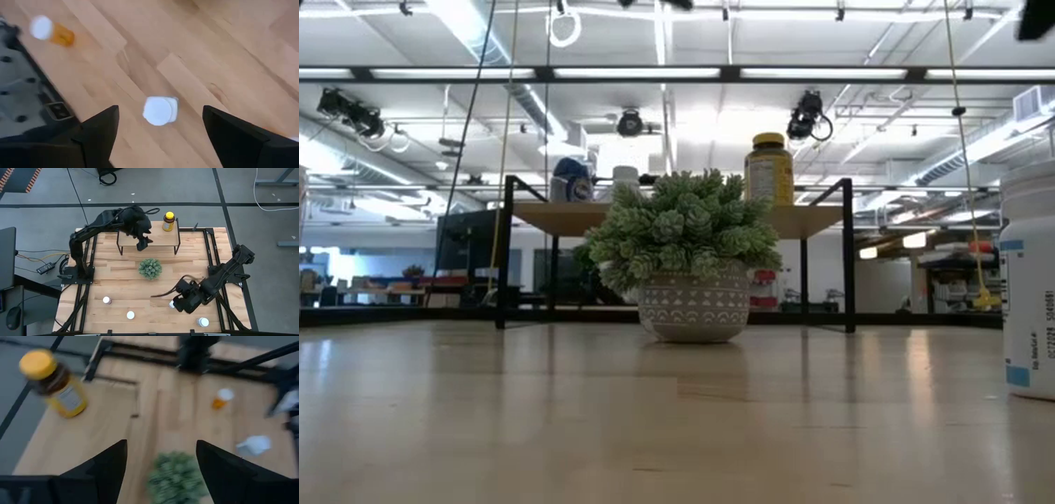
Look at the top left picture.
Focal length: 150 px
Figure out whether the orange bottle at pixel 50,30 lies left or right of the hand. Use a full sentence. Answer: The lateral correction needed for the orange bottle at pixel 50,30 is to the left.
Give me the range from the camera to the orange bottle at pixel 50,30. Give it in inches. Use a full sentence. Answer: The camera sees the orange bottle at pixel 50,30 at a depth of 11.2 inches.
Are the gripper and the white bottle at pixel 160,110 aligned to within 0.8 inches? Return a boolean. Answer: False
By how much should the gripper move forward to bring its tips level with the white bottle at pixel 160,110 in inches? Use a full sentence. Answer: The along-axis distance from the fingertips to the white bottle at pixel 160,110 works out to 3.3 inches.
